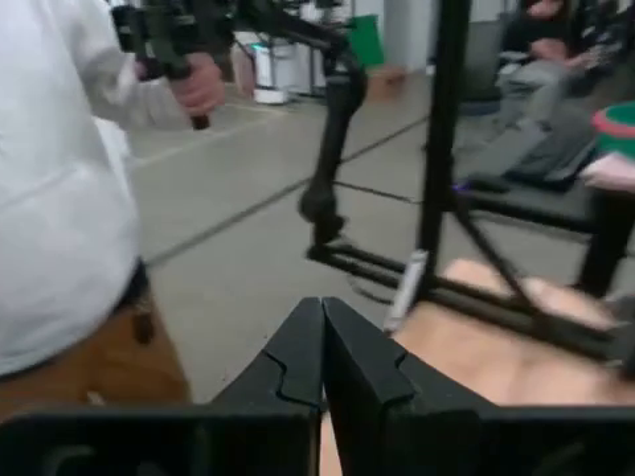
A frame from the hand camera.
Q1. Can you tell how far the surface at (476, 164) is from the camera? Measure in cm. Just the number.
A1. 128.1

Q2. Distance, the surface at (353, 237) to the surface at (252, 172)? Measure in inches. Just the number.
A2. 59.9

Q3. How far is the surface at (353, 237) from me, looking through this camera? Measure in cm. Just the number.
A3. 295.8

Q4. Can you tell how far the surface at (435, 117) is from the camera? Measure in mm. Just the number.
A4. 693

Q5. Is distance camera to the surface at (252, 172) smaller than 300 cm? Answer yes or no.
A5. No.

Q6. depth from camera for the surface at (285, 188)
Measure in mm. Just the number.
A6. 3657

